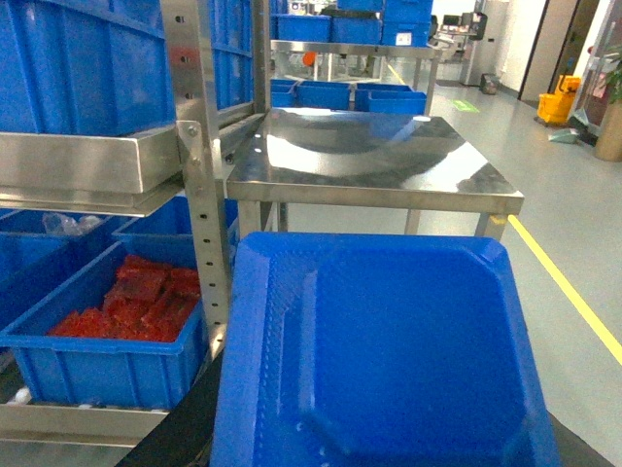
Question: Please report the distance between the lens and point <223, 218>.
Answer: 713 millimeters

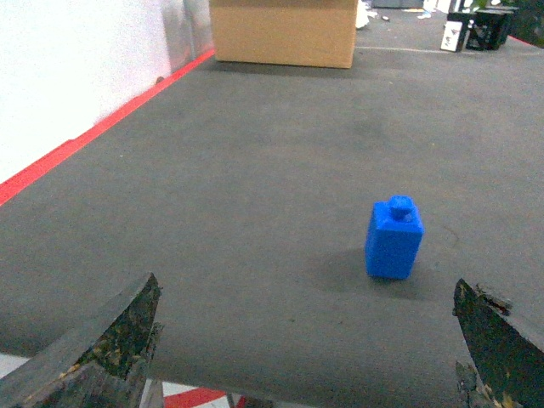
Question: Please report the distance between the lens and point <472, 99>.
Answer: 881 millimeters

